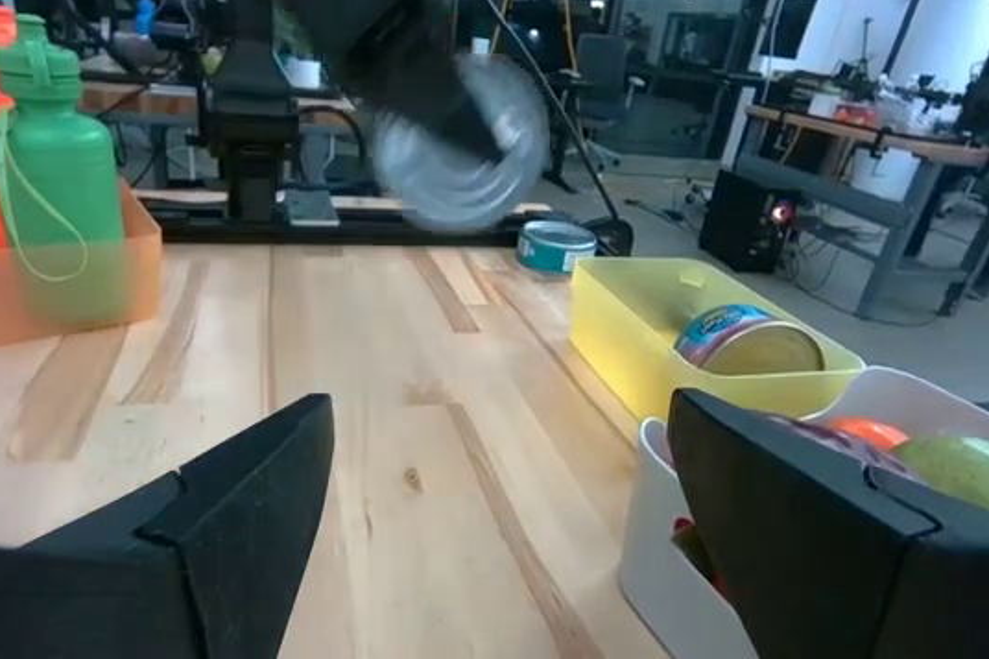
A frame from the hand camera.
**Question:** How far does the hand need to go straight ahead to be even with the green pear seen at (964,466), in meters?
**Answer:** ~0.090 m

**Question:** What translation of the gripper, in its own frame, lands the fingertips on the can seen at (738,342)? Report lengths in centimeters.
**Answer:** 15.8 cm to the right, then 8.1 cm down, then 23.6 cm forward

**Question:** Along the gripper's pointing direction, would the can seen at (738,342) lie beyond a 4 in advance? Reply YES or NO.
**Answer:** YES

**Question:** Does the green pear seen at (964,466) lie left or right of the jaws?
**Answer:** right

